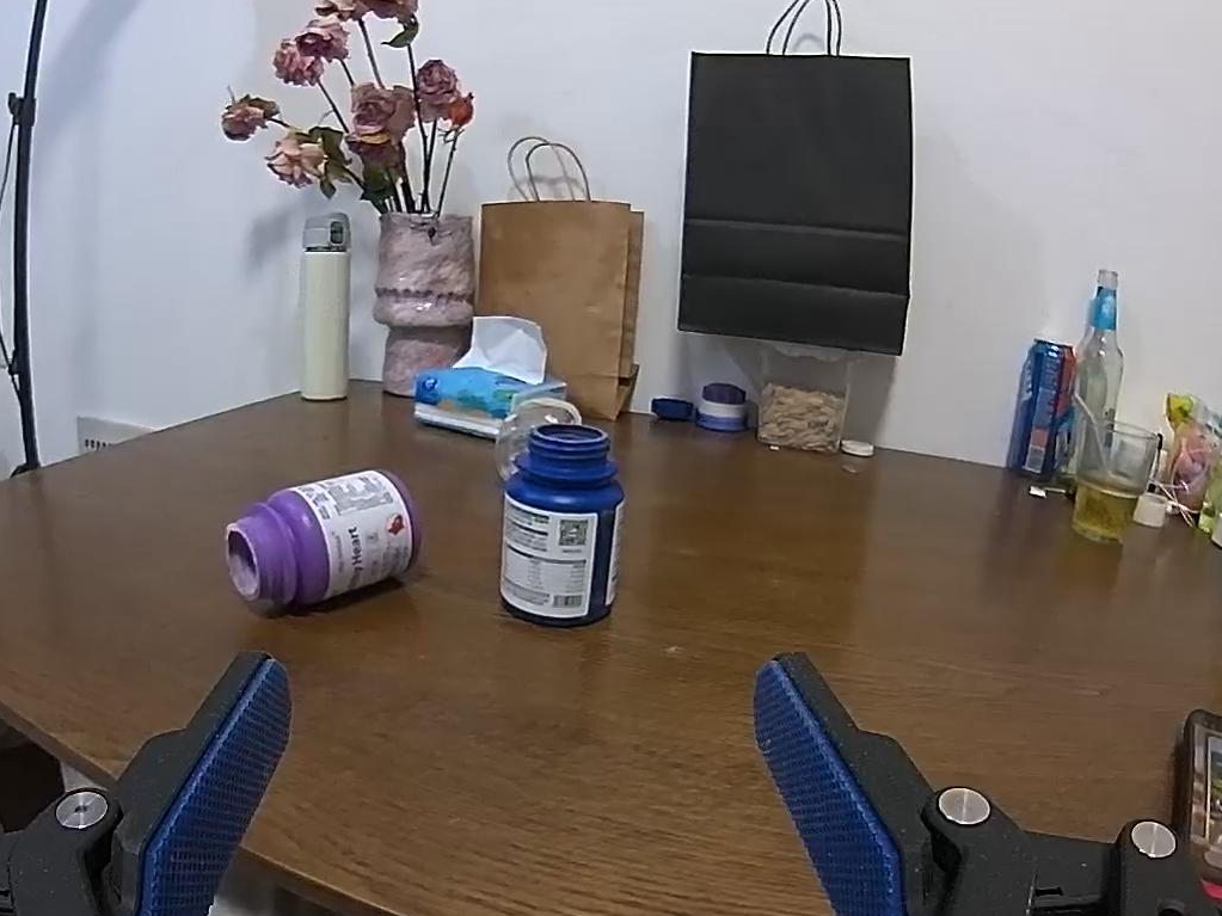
the desk near (951, 604) camera depth ... 41 centimeters
purple container (x, y) ... (326, 540)
pixel of the blue bottle ... (559, 527)
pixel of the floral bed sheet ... Floral bed sheet not found
